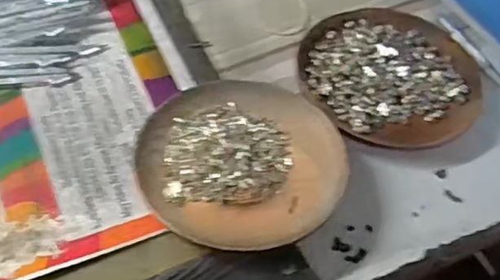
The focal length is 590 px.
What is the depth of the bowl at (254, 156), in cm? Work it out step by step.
Endpoints: (134, 166), (349, 166)
Actual size ≈ 12.2 cm
Size in pixels = 349 - 134 = 215 px
Distance = focal length * actual size / size in pixels = 590 * 12.2 / 215 = 33.5 cm
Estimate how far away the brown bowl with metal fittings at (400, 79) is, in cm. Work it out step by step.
Endpoints: (298, 78), (481, 78)
Actual size ≈ 11.9 cm
Size in pixels = 481 - 298 = 183 px
Distance = focal length * actual size / size in pixels = 590 * 11.9 / 183 = 38.4 cm
